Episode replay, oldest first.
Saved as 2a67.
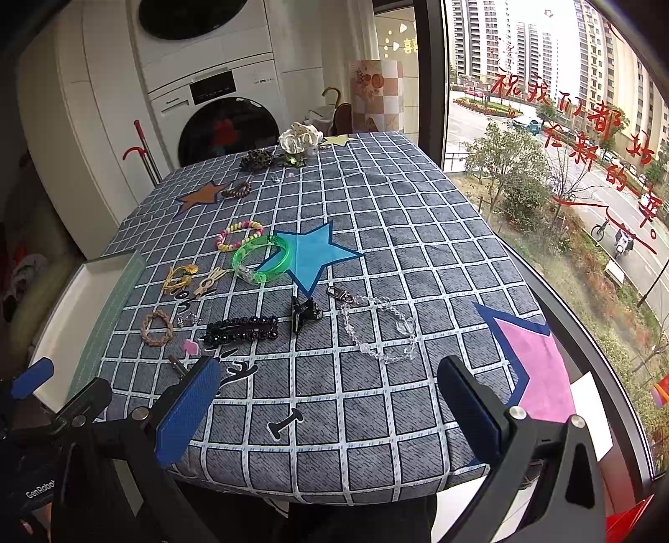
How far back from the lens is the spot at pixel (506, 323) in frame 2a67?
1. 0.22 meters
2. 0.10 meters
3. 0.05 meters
1
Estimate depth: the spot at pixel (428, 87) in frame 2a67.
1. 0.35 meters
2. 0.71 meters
2
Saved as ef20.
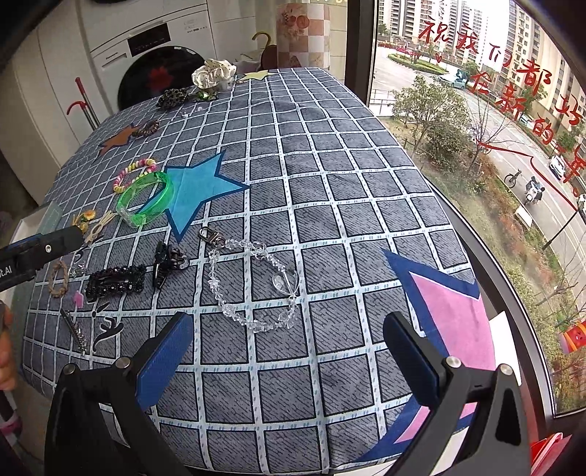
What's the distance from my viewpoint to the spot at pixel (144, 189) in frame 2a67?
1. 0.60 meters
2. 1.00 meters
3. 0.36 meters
2
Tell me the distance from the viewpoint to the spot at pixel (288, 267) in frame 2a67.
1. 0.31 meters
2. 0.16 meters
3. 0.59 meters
1
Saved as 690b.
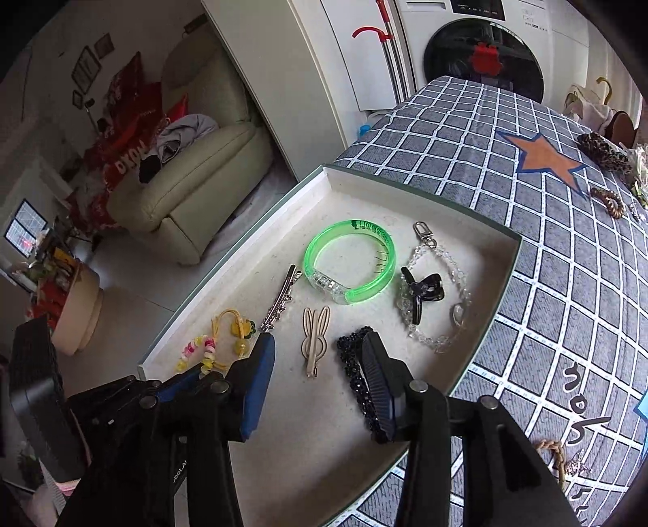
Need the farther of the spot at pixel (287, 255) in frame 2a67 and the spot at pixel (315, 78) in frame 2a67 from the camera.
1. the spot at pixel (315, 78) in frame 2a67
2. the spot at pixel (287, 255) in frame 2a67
1
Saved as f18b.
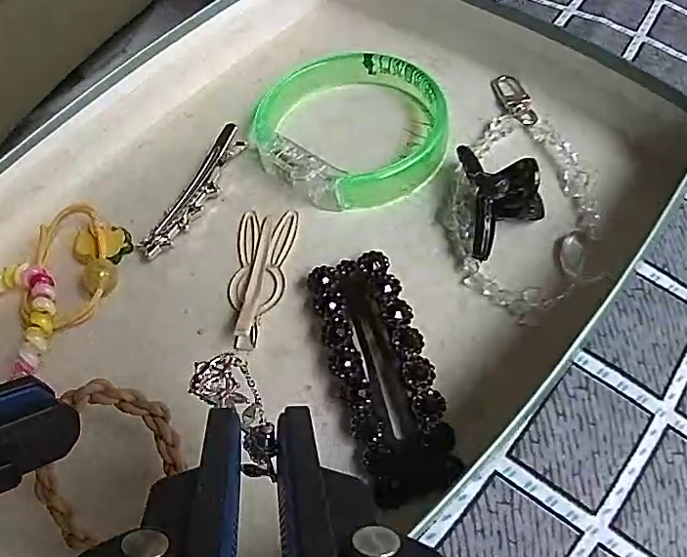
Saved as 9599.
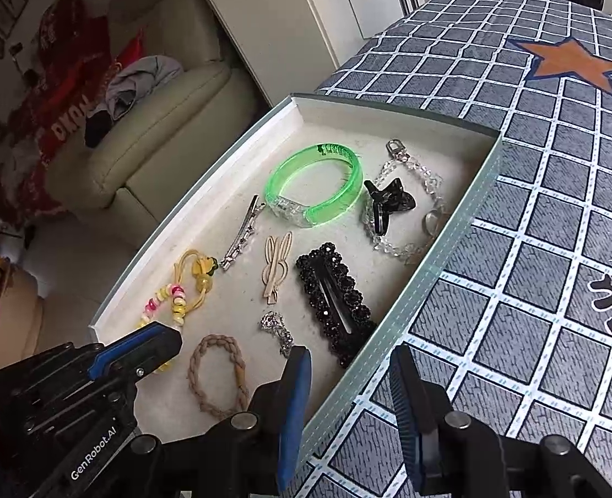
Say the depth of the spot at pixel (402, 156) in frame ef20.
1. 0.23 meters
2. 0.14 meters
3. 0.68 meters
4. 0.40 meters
1
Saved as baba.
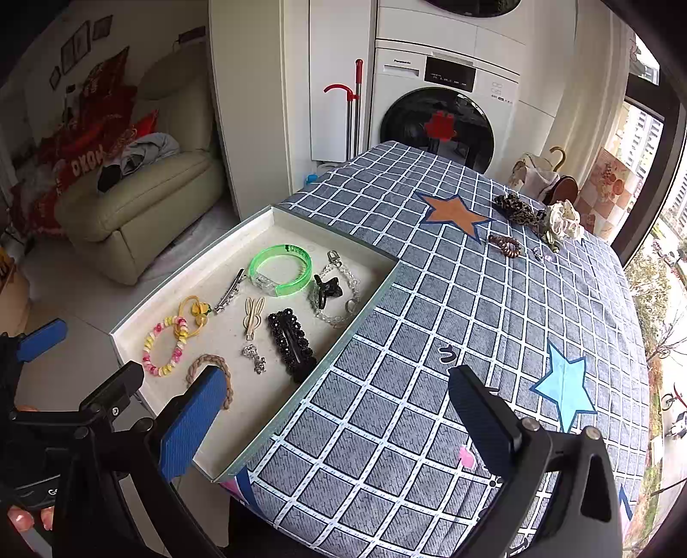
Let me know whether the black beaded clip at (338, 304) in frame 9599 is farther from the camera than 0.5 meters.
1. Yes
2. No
2
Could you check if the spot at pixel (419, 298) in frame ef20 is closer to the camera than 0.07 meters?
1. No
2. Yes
1
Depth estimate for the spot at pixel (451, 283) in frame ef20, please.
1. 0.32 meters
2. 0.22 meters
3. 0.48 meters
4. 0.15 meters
4
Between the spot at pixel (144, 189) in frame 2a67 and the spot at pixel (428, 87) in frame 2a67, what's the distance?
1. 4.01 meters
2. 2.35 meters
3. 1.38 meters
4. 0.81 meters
3
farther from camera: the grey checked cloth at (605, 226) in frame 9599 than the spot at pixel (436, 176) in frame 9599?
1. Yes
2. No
2
